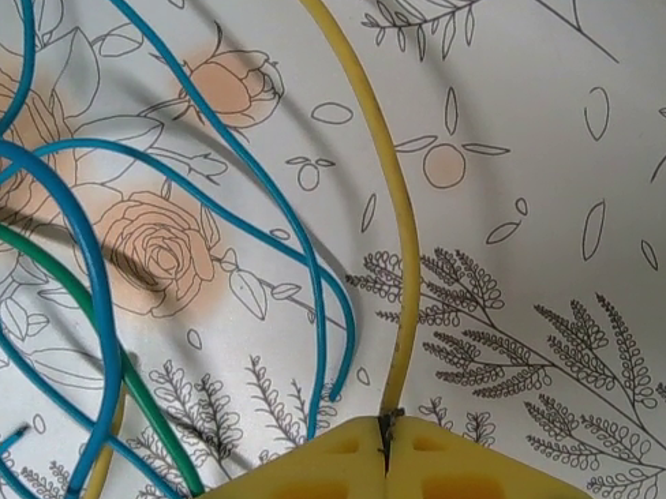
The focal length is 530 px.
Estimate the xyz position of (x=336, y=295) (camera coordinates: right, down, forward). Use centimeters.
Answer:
(0.1, 1.0, 11.5)

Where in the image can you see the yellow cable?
(407, 270)

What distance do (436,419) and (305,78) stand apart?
0.258ft

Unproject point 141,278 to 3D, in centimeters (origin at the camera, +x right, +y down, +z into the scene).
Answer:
(-4.1, 0.6, 11.8)

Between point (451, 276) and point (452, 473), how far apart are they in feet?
0.162

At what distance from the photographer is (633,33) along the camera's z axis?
0.103 meters

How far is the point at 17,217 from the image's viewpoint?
11.8cm

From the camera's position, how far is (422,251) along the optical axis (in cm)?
11.3

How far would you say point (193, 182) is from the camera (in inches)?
4.49

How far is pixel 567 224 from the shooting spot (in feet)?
0.359

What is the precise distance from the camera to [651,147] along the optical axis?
0.348 ft

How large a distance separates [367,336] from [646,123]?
2.92 inches

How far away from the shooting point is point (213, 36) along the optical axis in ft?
0.360

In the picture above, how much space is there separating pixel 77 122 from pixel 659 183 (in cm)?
12.3

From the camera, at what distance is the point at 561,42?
10.5 cm
